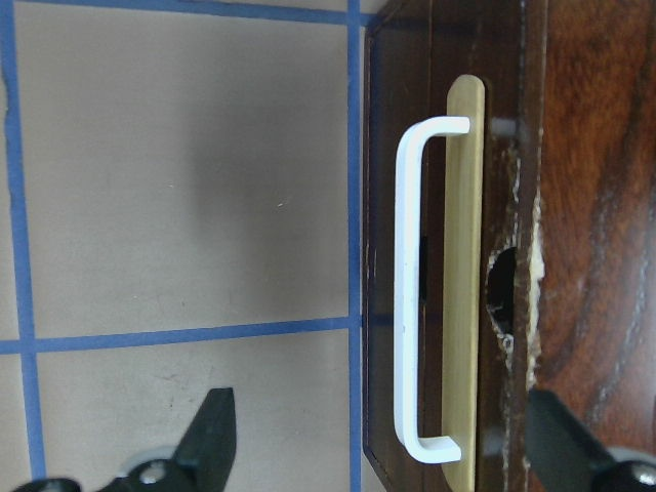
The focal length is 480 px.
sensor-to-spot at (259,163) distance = 35.8 cm.
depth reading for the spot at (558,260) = 18.3 cm.
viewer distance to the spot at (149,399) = 35.5 cm.
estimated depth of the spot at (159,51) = 33.5 cm.
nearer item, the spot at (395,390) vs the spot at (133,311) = The spot at (395,390).
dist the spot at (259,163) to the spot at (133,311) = 14.2 cm.
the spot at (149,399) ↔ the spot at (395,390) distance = 21.1 cm.
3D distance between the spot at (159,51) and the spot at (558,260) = 29.5 cm.
